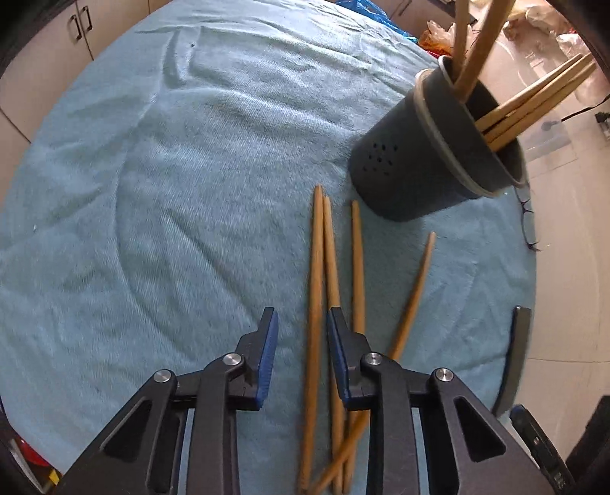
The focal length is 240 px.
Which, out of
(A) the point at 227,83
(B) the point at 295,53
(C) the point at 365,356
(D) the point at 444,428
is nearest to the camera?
(D) the point at 444,428

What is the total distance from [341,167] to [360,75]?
130mm

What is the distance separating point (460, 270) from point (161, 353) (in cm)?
24.3

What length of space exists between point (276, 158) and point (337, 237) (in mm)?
65

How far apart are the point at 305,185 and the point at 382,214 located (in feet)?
0.191

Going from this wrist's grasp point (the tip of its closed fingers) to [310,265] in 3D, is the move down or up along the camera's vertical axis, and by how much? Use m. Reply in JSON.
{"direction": "up", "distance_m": 0.028}

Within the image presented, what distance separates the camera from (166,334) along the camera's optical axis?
4.33 inches

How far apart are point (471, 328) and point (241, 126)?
26.6cm

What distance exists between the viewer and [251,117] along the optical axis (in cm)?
14.3

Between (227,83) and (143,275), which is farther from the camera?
(227,83)

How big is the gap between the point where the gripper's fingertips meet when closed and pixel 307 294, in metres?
0.013

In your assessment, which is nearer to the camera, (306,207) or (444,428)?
(444,428)

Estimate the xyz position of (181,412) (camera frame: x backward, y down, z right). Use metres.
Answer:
(-0.063, 0.058, -0.045)

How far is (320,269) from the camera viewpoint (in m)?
0.138

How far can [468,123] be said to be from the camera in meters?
0.067

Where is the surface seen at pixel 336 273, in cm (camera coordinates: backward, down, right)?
(-14.0, 1.2, 2.0)

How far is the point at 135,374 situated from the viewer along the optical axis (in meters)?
0.099

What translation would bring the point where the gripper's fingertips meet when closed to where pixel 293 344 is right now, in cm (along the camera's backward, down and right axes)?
(0.0, 1.9, -0.6)

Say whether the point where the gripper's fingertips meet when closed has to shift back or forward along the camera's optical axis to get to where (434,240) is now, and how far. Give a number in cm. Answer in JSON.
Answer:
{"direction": "forward", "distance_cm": 4.5}

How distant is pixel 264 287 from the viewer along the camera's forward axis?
13.1 cm

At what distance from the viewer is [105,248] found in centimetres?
10.4

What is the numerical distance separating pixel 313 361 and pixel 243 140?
14.6cm

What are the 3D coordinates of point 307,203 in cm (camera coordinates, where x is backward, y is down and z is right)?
(-14.6, -3.2, 0.2)

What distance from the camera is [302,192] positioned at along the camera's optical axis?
14.6cm

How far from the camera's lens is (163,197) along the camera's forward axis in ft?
0.390

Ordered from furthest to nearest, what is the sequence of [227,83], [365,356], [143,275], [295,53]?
[295,53]
[227,83]
[143,275]
[365,356]

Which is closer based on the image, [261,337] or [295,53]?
[261,337]
